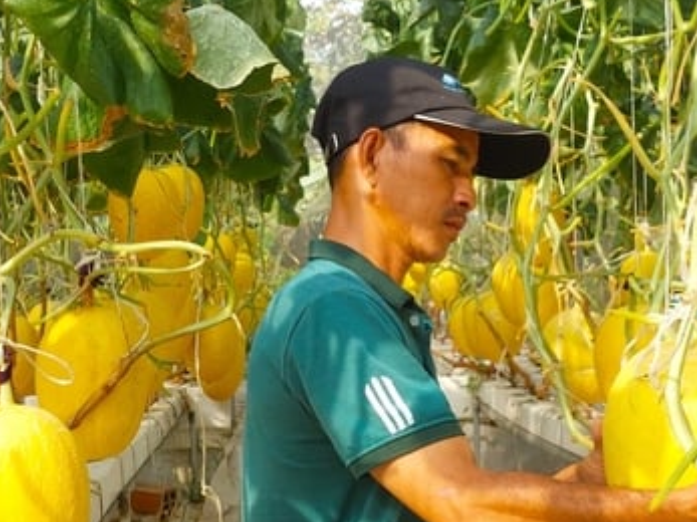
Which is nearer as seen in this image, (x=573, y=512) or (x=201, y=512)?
(x=573, y=512)

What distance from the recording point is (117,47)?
162 centimetres

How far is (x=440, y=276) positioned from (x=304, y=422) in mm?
5076

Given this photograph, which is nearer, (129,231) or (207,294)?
(129,231)

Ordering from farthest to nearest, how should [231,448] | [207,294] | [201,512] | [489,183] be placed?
1. [231,448]
2. [201,512]
3. [489,183]
4. [207,294]

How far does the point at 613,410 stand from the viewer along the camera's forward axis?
134 centimetres

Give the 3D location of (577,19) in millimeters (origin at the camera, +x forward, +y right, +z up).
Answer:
(3444, 573, 605)

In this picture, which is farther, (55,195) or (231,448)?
(231,448)

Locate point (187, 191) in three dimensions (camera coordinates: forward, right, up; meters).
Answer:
(2.59, -0.30, 0.13)

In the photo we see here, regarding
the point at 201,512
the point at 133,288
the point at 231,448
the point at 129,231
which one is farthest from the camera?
the point at 231,448

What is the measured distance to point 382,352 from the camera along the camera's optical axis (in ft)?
5.33

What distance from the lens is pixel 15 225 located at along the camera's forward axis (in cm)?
205

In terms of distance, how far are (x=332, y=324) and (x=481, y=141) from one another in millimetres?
452

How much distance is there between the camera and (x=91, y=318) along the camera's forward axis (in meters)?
2.06

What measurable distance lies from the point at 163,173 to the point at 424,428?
3.82 feet

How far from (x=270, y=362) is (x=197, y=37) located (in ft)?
1.36

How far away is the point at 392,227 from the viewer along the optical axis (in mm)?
1858

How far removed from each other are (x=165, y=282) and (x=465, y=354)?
124 inches

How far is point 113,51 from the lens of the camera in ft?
5.32

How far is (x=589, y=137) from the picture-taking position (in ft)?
7.61

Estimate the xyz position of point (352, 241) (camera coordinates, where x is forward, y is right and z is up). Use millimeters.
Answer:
(1879, 6, 26)

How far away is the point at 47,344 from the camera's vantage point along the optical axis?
209 cm

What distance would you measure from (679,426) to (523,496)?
545 mm
